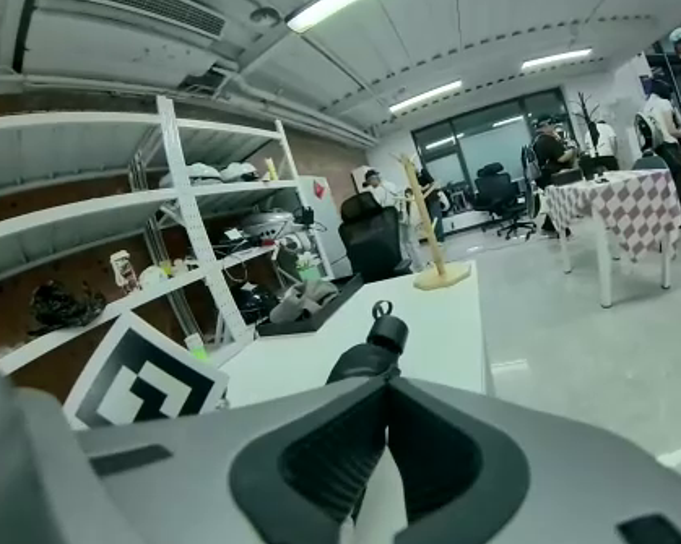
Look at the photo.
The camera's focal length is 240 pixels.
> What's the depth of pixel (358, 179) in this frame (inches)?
166.9 inches
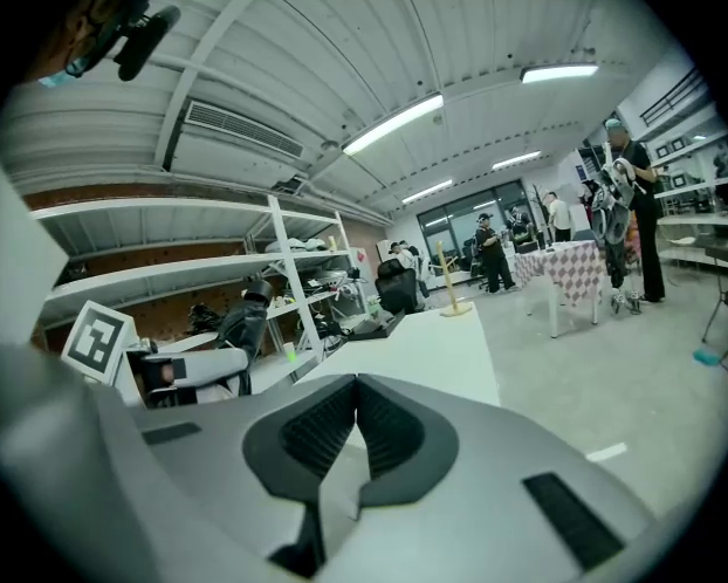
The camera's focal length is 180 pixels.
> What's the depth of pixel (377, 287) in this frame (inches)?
84.5 inches
